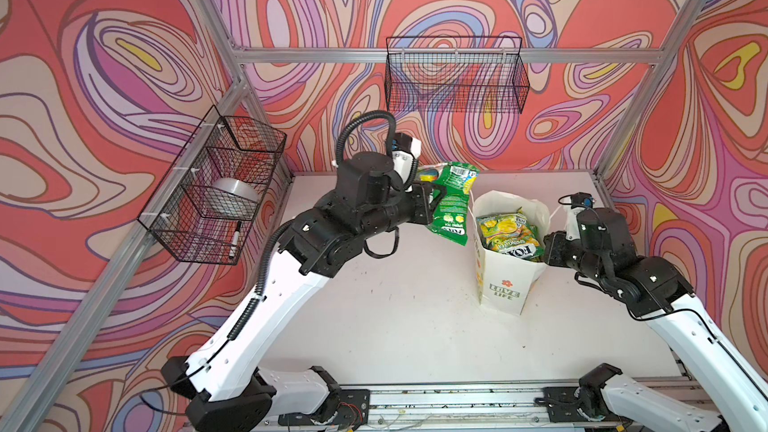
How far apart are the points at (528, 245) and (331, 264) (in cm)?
52.4
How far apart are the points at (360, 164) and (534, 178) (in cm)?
95.4
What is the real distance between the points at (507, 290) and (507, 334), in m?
0.150
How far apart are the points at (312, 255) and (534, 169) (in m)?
1.057
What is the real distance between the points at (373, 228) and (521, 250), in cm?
44.0
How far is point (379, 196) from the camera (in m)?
0.441
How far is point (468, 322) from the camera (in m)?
0.874
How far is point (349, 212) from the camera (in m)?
0.433
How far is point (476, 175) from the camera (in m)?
0.604
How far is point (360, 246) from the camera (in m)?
0.445
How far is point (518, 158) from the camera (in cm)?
124.7
